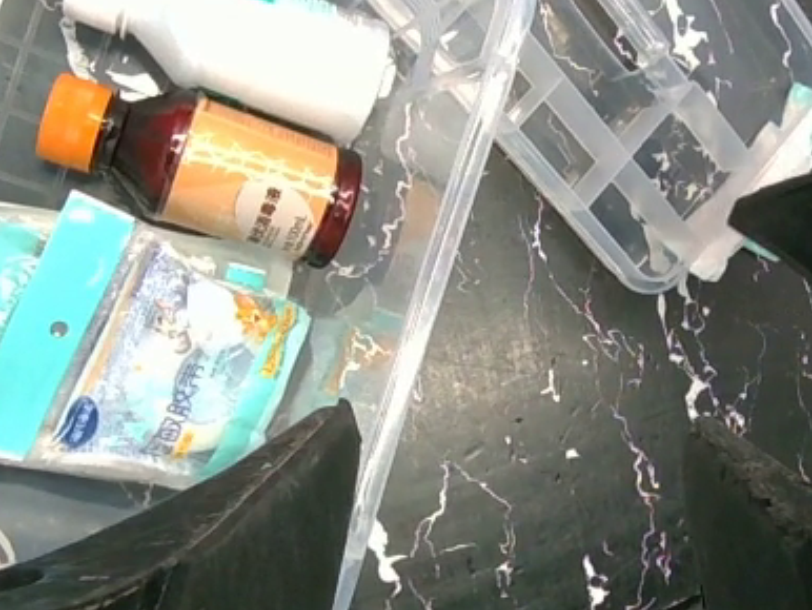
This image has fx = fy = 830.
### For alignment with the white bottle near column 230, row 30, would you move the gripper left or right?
Going by the photo, left.

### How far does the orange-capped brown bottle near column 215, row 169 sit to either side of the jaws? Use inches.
For the orange-capped brown bottle near column 215, row 169: 3.9 in left.

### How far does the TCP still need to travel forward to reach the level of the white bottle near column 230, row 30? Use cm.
About 15.9 cm, forward only.

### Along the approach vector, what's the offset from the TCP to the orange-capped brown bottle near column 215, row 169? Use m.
0.125 m in the pointing direction.

